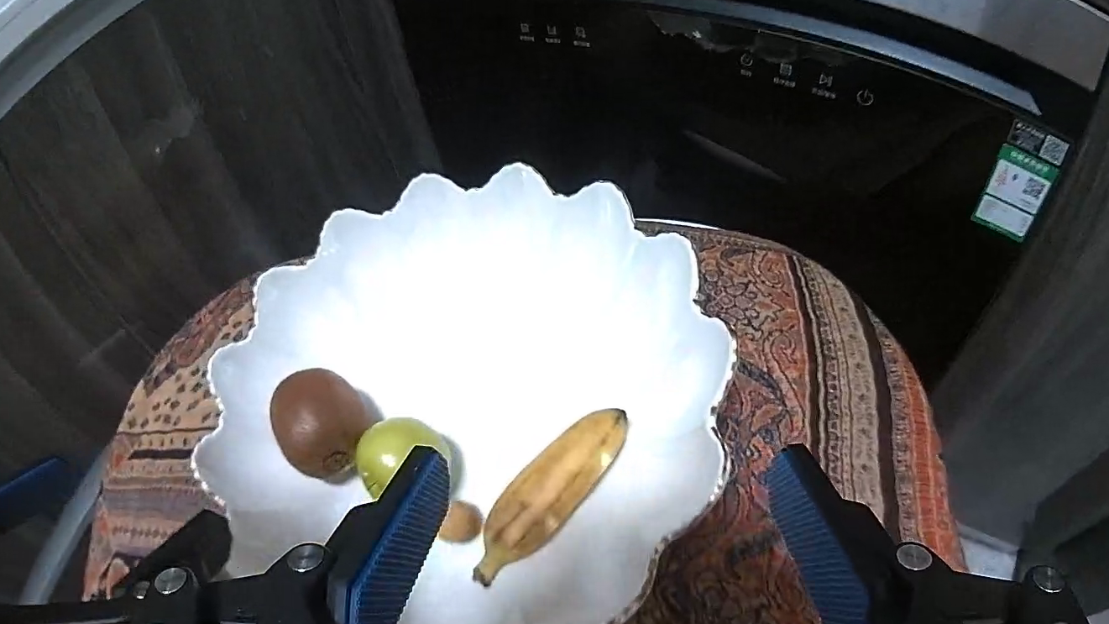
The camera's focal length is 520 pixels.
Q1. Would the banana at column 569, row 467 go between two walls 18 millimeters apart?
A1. No

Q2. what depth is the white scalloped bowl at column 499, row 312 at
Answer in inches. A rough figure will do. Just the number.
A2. 12

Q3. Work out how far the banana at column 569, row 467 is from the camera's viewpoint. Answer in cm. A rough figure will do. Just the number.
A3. 23

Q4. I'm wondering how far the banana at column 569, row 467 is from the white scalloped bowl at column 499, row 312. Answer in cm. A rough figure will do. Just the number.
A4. 12

